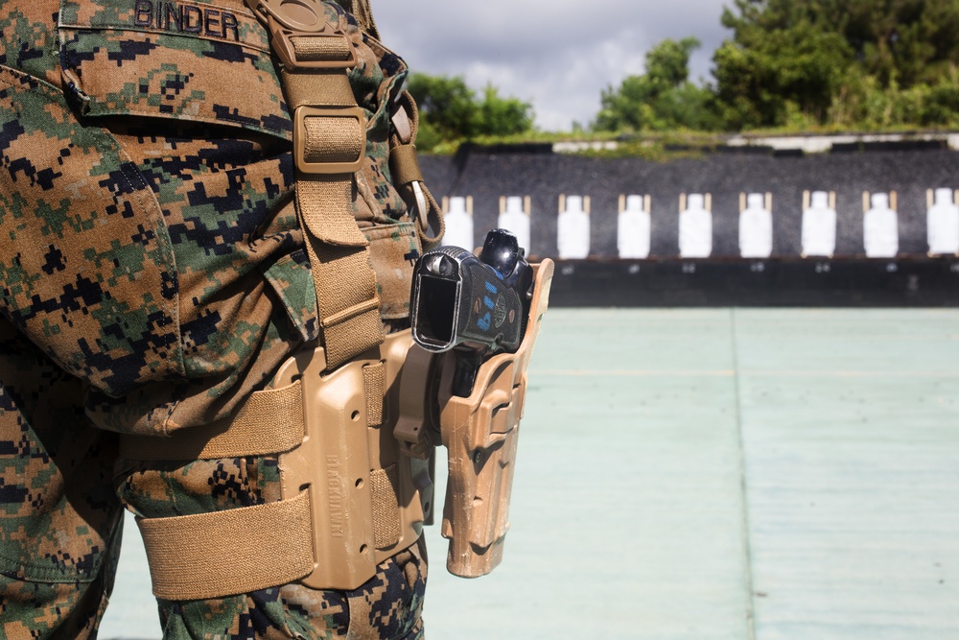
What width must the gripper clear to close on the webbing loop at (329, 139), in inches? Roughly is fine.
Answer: 2 inches
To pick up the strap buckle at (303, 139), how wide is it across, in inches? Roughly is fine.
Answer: 2 inches
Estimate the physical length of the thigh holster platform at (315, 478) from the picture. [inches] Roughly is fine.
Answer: 9 inches
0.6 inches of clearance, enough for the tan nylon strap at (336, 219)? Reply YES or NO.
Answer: NO
